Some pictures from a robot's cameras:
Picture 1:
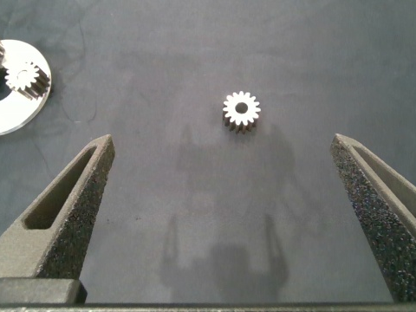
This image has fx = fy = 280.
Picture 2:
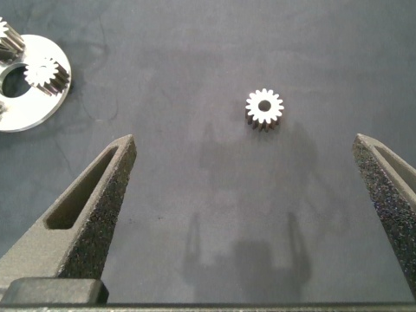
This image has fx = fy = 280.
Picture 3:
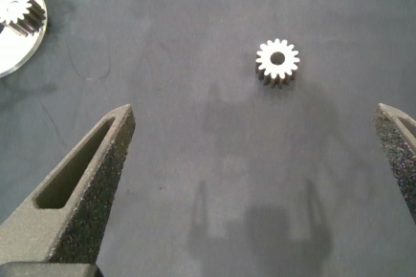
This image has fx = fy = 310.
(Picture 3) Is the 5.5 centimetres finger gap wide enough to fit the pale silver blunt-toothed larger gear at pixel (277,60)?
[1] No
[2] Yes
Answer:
2
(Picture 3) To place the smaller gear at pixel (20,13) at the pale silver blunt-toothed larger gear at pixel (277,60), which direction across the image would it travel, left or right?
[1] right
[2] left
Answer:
1
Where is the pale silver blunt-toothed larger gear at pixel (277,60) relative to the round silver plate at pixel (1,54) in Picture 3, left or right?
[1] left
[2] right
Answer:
2
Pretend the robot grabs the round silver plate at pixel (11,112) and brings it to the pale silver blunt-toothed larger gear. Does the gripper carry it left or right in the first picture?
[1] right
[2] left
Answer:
1
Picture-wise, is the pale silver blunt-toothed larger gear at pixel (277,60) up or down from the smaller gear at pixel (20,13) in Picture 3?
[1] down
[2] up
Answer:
1
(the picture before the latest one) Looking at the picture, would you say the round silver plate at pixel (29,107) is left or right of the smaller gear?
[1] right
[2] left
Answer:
2
